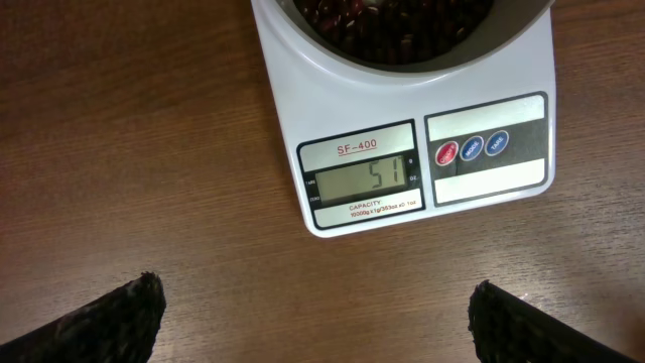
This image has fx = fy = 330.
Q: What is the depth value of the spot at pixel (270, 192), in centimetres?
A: 21.5cm
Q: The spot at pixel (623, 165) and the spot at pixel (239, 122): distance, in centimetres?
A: 24.6cm
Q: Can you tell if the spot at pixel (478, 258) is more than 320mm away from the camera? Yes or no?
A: No
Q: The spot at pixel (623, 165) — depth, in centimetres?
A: 20.6cm
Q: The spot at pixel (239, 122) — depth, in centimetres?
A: 20.8cm
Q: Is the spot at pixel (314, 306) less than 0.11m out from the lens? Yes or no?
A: No
